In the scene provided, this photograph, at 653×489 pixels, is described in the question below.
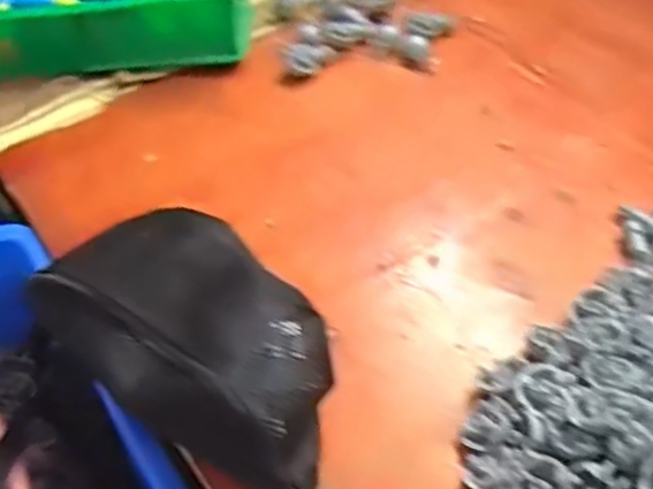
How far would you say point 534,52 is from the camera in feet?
2.761

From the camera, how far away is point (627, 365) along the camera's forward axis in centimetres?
52.0

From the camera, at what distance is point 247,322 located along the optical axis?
50.8 cm

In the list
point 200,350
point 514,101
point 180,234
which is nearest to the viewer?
point 200,350

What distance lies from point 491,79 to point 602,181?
0.179 m

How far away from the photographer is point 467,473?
1.648 ft

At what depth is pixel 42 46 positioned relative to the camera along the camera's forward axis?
2.624 ft

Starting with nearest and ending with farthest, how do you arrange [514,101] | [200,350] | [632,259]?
[200,350] < [632,259] < [514,101]

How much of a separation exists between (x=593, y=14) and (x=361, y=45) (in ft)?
0.846

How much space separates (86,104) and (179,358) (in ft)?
1.377

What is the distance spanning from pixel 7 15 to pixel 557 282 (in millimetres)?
605

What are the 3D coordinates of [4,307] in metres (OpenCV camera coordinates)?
(-0.328, 0.065, 0.746)

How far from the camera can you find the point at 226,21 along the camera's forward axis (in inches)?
31.54

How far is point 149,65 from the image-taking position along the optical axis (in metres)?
0.817

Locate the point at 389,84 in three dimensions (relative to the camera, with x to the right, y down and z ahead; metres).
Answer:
(0.064, -0.163, 0.818)

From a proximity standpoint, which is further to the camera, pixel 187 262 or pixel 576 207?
pixel 576 207

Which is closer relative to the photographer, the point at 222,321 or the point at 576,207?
the point at 222,321

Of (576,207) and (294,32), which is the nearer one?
(576,207)

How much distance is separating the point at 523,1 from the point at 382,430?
0.574 metres

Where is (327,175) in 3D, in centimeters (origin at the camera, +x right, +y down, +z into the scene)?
(0.0, -6.3, 72.2)

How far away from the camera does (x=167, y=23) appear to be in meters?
0.786

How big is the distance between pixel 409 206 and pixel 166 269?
256 millimetres

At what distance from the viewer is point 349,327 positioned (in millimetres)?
590
